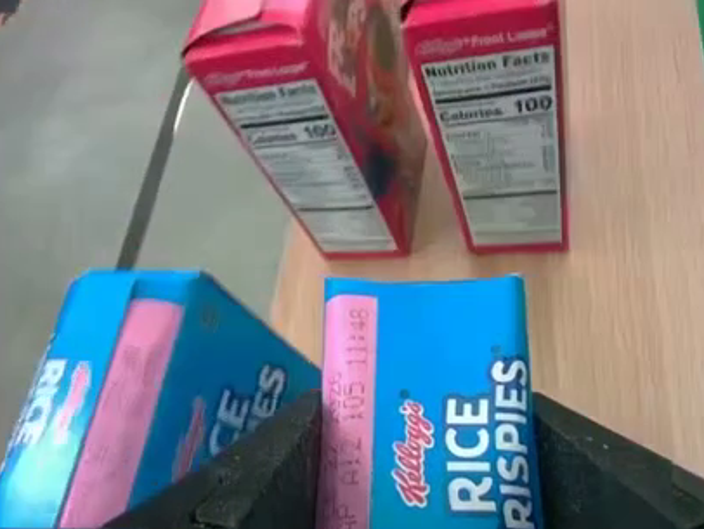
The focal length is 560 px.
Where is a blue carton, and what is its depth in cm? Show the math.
Location: (429, 510)
Edges: (323, 453), (537, 449)
Size in pixels = sqrt((537 - 323)**2 + (453 - 449)**2) = 214 px
Actual size ~ 3.4 cm
Depth = focal length * actual size / size in pixels = 560 * 3.4 / 214 = 8.9 cm
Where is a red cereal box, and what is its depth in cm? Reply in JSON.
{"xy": [299, 63], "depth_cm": 16.4}
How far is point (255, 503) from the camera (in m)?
0.064
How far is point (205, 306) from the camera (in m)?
0.129
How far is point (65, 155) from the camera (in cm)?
208.7
